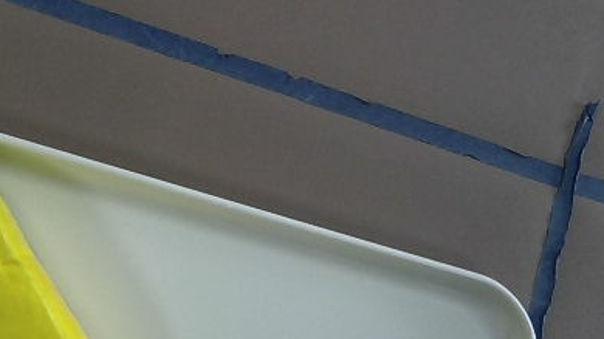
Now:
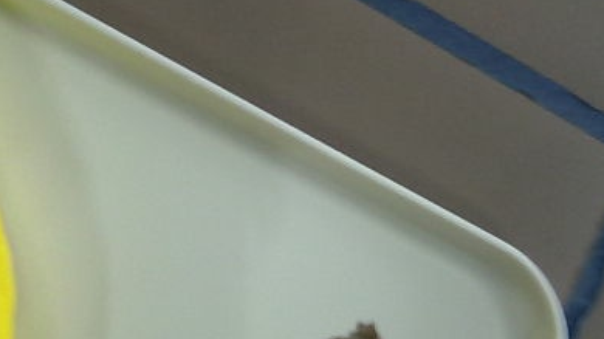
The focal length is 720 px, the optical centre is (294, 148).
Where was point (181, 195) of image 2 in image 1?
[231, 293]
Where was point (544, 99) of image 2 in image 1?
[485, 158]
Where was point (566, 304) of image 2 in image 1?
[529, 308]
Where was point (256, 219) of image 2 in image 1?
[291, 298]
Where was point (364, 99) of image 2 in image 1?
[353, 188]
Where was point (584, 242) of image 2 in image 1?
[535, 258]
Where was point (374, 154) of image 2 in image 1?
[368, 227]
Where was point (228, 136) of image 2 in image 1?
[257, 240]
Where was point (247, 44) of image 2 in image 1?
[256, 164]
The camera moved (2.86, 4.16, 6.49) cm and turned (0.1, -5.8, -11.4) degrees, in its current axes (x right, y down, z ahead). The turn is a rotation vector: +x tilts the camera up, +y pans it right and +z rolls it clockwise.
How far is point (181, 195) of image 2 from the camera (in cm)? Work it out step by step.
Match in image 1: (231, 293)
Lens distortion: small
Without the rotation = (231, 293) rotated by (-0.1, 5.8, 11.4) degrees = (276, 285)
Shift in x = 276 - 181 = 95 px
Pixels from centre = 276 - 294 = -18 px
Depth = (focal length * move right - pixels from centre * move ahead) / shift = (720 * 2.86 - (-18) * 6.49) / 95 = (2059.2 - (-116.82)) / 95 = 2176.02 / 95 = 22.9 cm
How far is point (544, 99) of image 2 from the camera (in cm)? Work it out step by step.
Match in image 1: (485, 158)
Lens distortion: small
Without the rotation = (485, 158) rotated by (-0.1, 5.8, 11.4) degrees = (559, 206)
Shift in y = 206 - 99 = 107 px
Pixels from centre = 206 - 148 = 58 px
Depth = (focal length * move down - pixels from centre * move ahead) / shift = (720 * 4.16 - 58 * 6.49) / 107 = (2995.2 - 376.42) / 107 = 2618.78 / 107 = 24.5 cm
